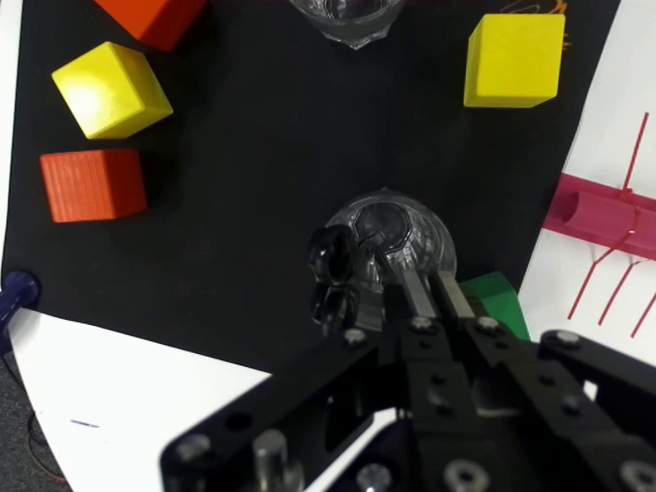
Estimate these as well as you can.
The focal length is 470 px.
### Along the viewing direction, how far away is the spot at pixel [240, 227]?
It's roughly 0.39 meters from the lens.

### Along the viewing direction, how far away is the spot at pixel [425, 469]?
It's roughly 0.07 meters from the lens.

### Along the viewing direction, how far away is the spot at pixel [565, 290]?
It's roughly 0.37 meters from the lens.

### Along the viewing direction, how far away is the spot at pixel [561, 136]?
It's roughly 0.35 meters from the lens.

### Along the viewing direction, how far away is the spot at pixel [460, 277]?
It's roughly 0.38 meters from the lens.

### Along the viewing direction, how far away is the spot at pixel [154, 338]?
It's roughly 0.42 meters from the lens.

